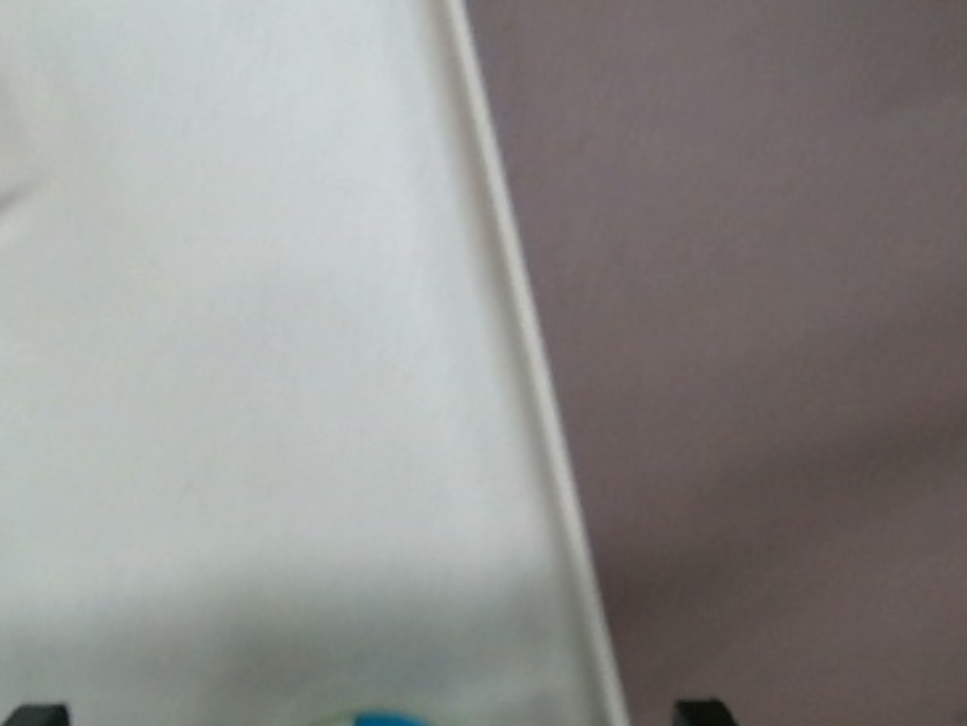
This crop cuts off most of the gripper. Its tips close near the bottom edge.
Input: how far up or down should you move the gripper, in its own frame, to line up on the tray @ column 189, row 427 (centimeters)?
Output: 2.8 centimetres up
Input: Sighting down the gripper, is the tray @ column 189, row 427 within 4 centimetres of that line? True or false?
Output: false
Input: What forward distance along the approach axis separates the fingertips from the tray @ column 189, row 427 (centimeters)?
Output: ~7.9 centimetres
